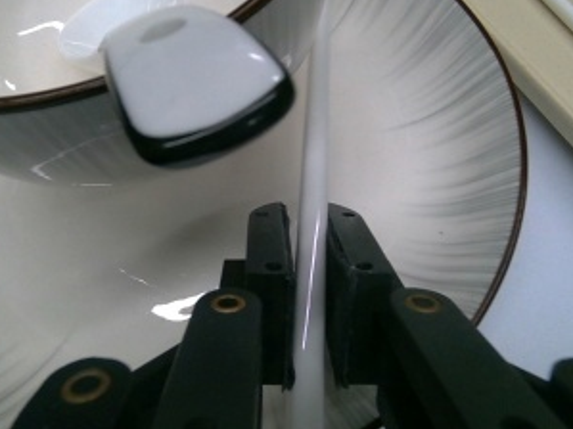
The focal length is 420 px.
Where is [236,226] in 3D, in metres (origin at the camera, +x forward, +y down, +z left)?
(0.123, 0.004, 0.015)

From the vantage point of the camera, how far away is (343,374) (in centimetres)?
7.6

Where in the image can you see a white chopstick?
(315, 129)

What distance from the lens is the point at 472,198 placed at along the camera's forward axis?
0.109 m

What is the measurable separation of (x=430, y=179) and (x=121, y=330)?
9.6 centimetres

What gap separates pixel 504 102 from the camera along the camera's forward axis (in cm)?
11.1

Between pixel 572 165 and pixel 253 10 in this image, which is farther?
pixel 572 165

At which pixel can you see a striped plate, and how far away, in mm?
(428,129), 127 mm

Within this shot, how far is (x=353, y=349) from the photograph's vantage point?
75 mm

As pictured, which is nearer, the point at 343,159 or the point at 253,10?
the point at 253,10

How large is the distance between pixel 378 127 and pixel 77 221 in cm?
9.9

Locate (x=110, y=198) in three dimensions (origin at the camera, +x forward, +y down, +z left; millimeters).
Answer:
(127, -5, 56)

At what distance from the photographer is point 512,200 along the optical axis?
9.8cm

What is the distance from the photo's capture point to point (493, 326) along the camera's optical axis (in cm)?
11.5

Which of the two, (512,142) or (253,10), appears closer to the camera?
(253,10)

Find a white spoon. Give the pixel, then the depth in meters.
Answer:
(188, 79), 0.043 meters

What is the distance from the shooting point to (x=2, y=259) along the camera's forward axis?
118mm

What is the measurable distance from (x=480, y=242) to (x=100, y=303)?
100 millimetres

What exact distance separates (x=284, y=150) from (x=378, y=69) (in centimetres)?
4.2

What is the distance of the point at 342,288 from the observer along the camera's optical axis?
7.7 cm
